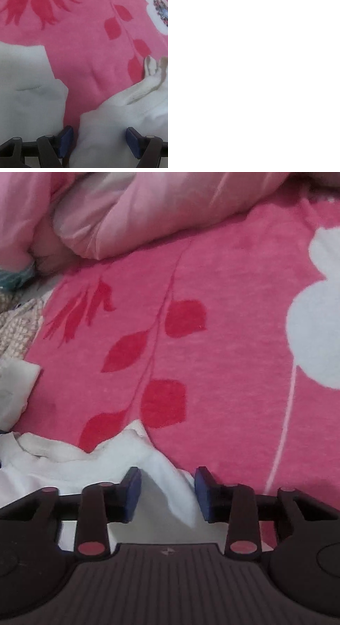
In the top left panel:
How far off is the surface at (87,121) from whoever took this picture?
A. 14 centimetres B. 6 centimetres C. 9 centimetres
A. 14 centimetres
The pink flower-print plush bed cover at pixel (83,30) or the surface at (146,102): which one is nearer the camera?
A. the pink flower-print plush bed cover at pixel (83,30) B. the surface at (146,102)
B. the surface at (146,102)
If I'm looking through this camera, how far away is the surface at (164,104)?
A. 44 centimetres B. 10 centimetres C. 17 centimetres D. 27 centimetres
C. 17 centimetres
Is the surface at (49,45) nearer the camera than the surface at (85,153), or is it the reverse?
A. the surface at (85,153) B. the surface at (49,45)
A. the surface at (85,153)
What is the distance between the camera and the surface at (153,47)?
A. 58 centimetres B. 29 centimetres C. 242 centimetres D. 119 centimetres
B. 29 centimetres
